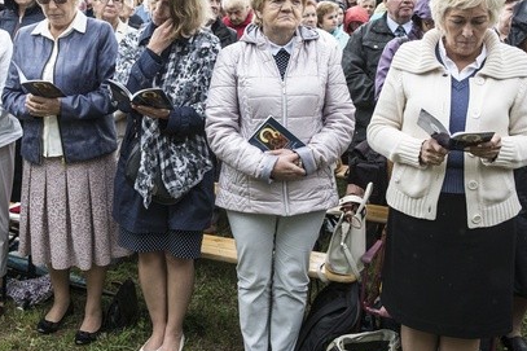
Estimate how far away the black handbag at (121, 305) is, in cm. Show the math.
Edge pixels: (125, 280), (121, 330)
True size ≈ 30.4 cm
Apparent size = sqrt((125 - 121)^2 + (330 - 280)^2) = 50 px
Focal length ≈ 640 px
Distance = focal length * true size / apparent size = 640 * 30.4 / 50 = 389.1 cm
